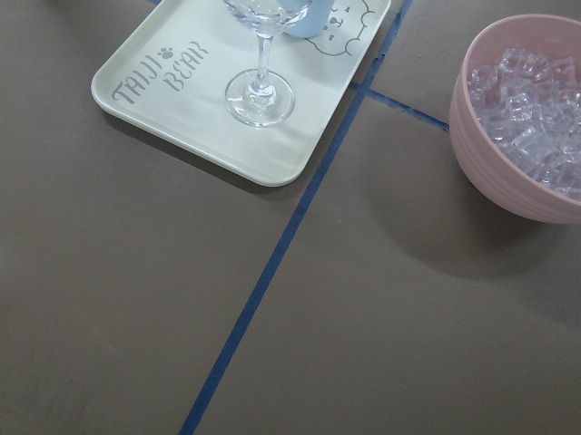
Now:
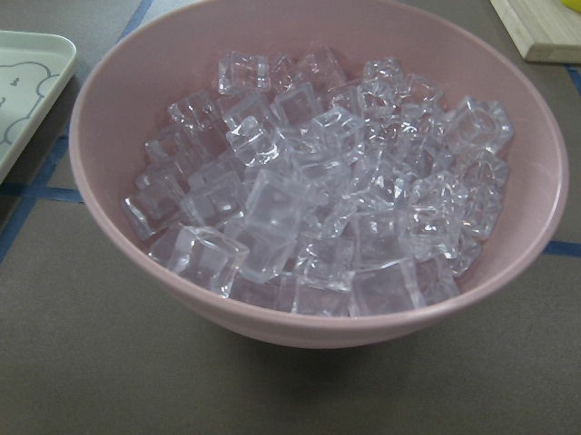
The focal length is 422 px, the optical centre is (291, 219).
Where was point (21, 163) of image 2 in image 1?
[355, 69]
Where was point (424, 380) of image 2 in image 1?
[557, 256]
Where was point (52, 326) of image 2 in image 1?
[377, 167]
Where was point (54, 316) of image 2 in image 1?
[378, 163]
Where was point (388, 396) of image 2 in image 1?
[537, 256]
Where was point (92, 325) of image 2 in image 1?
[396, 174]
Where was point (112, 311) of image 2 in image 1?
[406, 170]
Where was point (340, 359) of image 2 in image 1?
[517, 232]
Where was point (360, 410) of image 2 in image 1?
[522, 257]
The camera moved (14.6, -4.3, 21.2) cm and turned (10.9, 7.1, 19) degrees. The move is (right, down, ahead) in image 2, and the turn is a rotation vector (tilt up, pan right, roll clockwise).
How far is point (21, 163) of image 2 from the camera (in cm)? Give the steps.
Match in image 1: (355, 69)
Lens distortion: small
With the camera's turn undone = (355, 69) rotated by (-10.9, -7.1, -19) degrees = (265, 150)
Shift in x = 265 − 21 = 244 px
Pixels from centre = 265 − 291 = -26 px
Depth = (focal length × move right − pixels from centre × move ahead) ÷ shift = (422 × 14.6 − (-26) × 21.2) ÷ 244 = (6161.2 − (-551.2)) ÷ 244 = 6712.4 ÷ 244 = 27.5 cm
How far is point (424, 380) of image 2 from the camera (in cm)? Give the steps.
Match in image 1: (557, 256)
Lens distortion: small
With the camera's turn undone = (557, 256) rotated by (-10.9, -7.1, -19) degrees = (503, 255)
Shift in y = 255 − 380 = -125 px
Pixels from centre = 255 − 219 = 36 px
Depth = (focal length × move down − pixels from centre × move ahead) ÷ shift = (422 × (-4.3) − 36 × 21.2) ÷ (-125) = (-1814.6 − 763.2) ÷ (-125) = -2577.8 ÷ (-125) = 20.6 cm
